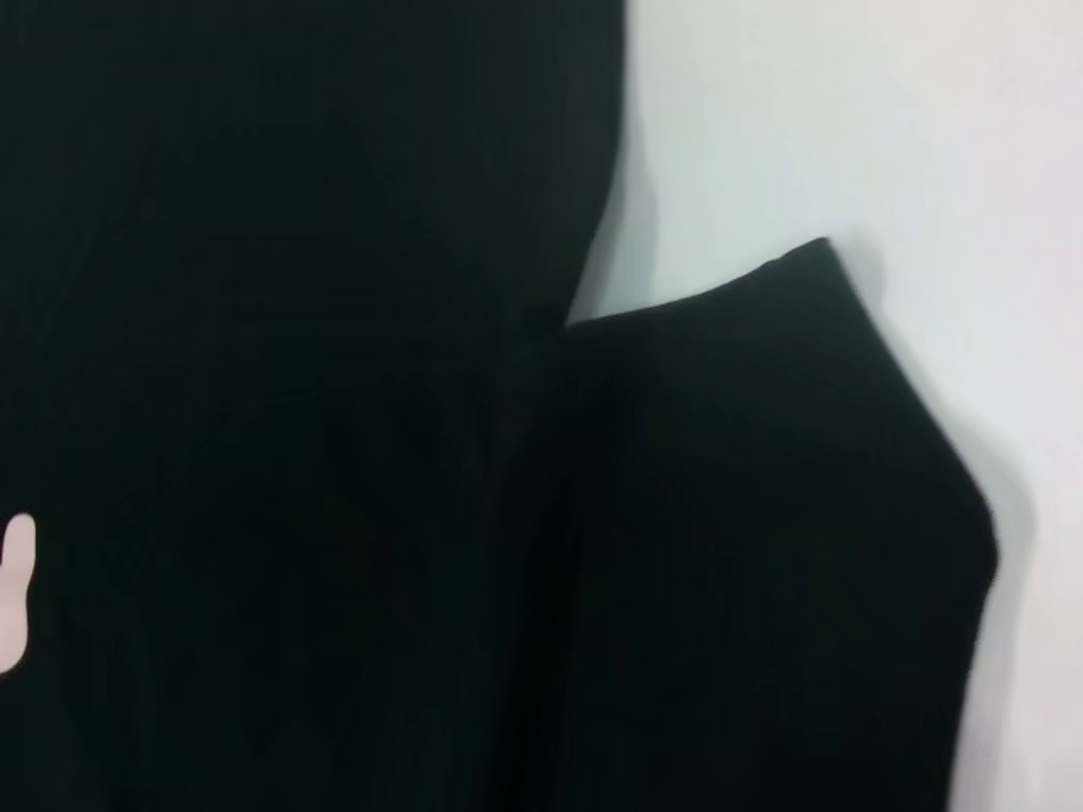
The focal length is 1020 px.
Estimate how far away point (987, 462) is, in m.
0.213
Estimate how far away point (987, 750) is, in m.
0.196
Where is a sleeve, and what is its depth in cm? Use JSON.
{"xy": [762, 560], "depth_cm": 22.4}
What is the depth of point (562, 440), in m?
0.250
